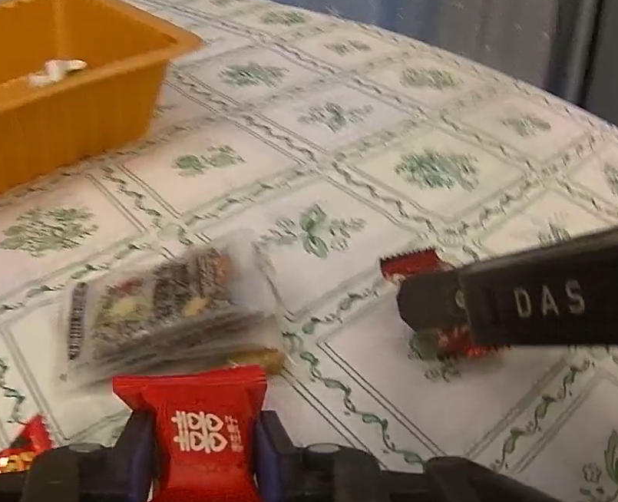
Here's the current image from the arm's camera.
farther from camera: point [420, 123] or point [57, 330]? point [420, 123]
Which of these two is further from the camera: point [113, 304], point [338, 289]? point [338, 289]
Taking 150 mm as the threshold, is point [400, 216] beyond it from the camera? Yes.
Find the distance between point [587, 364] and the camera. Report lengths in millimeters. 214
